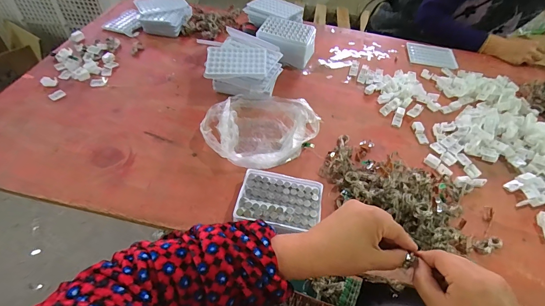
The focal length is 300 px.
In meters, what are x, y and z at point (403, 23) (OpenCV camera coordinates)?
(0.445, -0.440, 1.025)

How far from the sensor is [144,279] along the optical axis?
0.286 m

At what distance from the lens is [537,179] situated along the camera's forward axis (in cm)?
57.1

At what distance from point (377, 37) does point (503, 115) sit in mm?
398

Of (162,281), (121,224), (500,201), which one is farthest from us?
(121,224)

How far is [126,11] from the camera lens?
0.862 meters

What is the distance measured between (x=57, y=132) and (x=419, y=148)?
0.696 m

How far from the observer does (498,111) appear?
0.665m

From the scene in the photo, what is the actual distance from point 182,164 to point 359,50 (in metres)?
0.577

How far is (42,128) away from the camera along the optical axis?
55.5 centimetres

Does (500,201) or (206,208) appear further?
(500,201)

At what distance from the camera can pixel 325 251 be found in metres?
0.307

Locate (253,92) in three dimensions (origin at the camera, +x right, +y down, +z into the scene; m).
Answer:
(-0.038, -0.122, 0.603)

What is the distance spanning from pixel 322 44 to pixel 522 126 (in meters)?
0.502

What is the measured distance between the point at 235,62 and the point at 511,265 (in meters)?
0.596

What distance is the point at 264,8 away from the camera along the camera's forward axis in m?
0.816

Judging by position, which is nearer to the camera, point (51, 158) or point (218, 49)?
point (51, 158)

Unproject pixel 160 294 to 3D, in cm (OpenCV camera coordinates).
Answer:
(-10.8, 13.8, 29.2)

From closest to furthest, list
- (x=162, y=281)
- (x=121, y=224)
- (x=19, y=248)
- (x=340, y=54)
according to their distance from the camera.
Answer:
(x=162, y=281) → (x=340, y=54) → (x=19, y=248) → (x=121, y=224)

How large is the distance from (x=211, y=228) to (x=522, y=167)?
24.34 inches

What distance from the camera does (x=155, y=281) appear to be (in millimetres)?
290

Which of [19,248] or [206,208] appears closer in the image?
[206,208]

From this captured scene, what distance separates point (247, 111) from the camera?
0.625m
